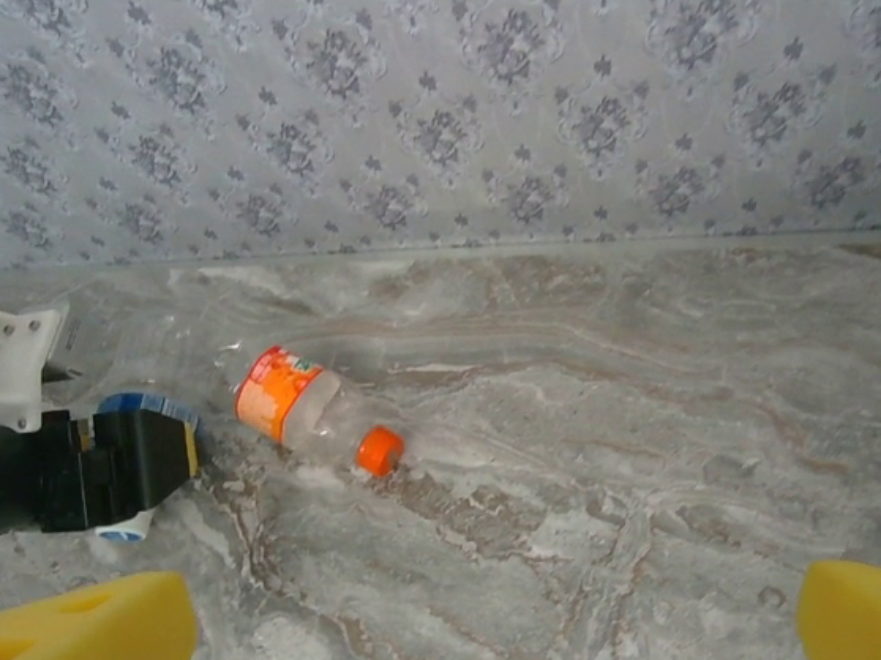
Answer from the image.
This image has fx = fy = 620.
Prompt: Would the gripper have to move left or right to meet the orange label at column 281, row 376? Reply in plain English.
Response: Going by the photo, left.

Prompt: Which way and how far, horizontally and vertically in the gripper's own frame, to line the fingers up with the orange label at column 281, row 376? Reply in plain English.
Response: In the end effector's frame, pointing the fingers straight at the orange label at column 281, row 376 calls for a shift of 13.8 cm left and 11.3 cm down.

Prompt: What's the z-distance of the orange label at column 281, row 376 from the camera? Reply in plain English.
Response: The camera is 41.3 cm from the orange label at column 281, row 376.

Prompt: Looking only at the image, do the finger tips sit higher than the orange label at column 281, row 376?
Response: No.

